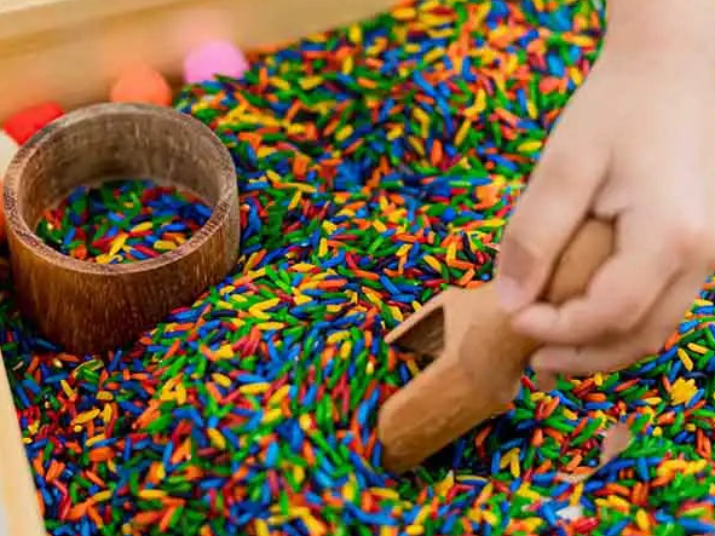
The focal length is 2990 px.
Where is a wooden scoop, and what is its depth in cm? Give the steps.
Location: (472, 356)
Edges: (382, 462), (603, 223)
Size in pixels = √((603 - 382)² + (462 - 223)²) = 326 px
True size ≈ 9.4 cm
Distance = focal length · true size / size in pixels = 2990 · 9.4 / 326 = 86.2 cm
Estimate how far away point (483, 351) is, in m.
0.86
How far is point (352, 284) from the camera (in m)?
0.94
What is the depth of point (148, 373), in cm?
92.5
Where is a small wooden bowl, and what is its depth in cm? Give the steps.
Location: (98, 161)
Edges: (55, 343), (176, 110)
Size in pixels = √((176 - 55)² + (343 - 110)²) = 263 px
True size ≈ 8.3 cm
Distance = focal length · true size / size in pixels = 2990 · 8.3 / 263 = 94.4 cm
